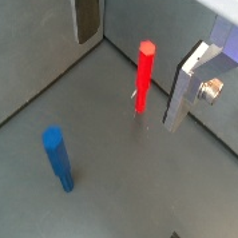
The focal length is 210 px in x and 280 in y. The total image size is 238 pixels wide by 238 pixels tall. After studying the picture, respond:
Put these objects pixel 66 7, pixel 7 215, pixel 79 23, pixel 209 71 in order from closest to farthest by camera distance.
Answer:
1. pixel 209 71
2. pixel 79 23
3. pixel 7 215
4. pixel 66 7

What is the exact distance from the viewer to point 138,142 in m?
0.336

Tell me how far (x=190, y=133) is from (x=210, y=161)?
44mm

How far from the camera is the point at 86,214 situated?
0.932 ft

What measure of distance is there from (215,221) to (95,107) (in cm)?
22.2

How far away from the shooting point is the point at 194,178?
1.021 feet

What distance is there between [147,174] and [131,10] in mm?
233

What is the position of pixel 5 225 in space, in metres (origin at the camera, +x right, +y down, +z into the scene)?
(-0.151, 0.106, 0.275)

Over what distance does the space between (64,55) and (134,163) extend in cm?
20.0

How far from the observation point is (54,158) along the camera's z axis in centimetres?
22.6

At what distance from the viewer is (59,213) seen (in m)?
0.284

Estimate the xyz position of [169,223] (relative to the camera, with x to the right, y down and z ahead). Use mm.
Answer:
(67, 105, 282)

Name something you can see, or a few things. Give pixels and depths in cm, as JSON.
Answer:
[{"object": "red stick", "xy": [144, 74], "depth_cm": 30.0}]

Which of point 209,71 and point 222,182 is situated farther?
point 222,182

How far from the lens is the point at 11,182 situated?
300mm

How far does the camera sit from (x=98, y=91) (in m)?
0.380

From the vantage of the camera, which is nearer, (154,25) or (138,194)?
(138,194)

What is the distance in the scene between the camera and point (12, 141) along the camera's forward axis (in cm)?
33.0
